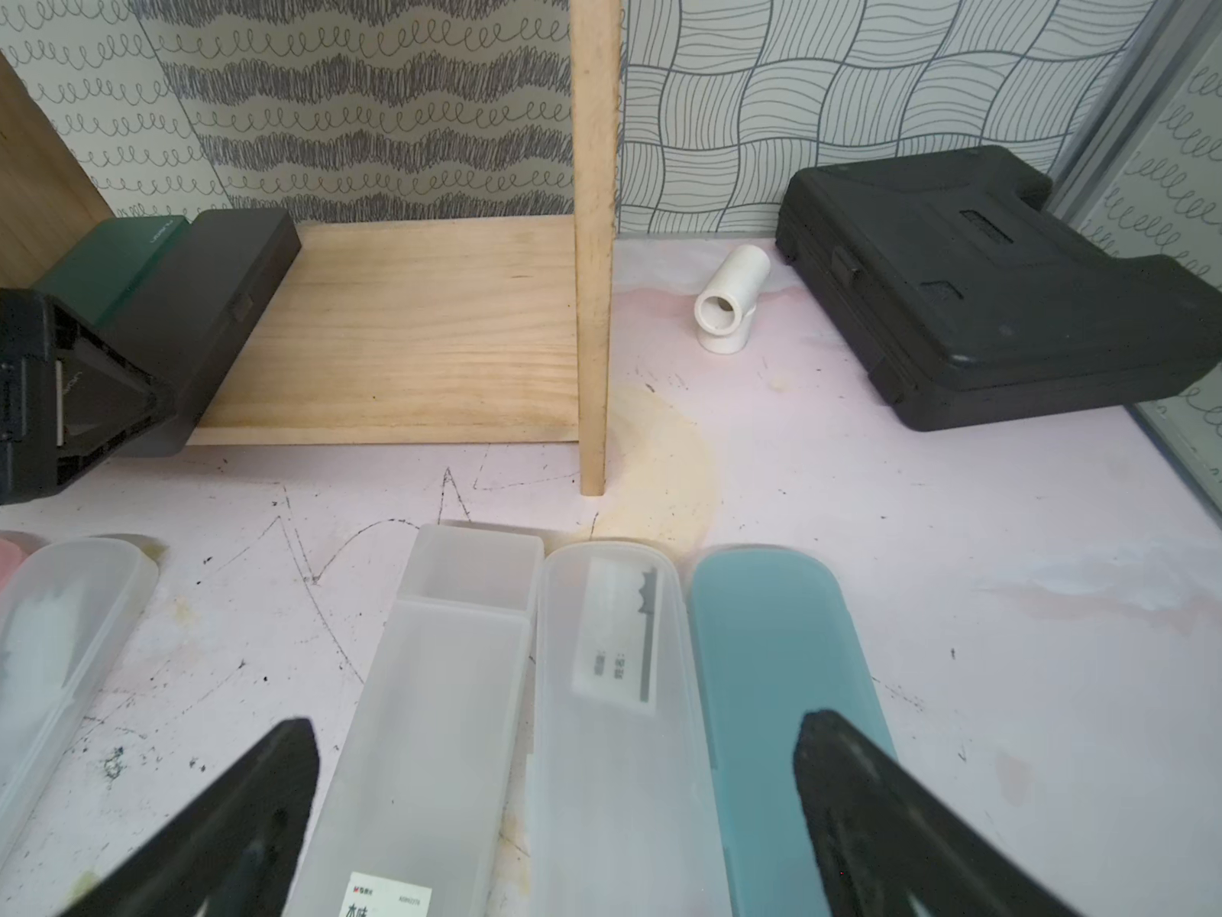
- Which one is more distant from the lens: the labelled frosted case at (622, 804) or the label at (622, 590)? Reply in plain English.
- Comparing the labelled frosted case at (622, 804) with the label at (622, 590), the object at greater depth is the label.
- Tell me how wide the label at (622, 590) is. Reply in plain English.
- The label at (622, 590) is approximately 3.7 centimeters in width.
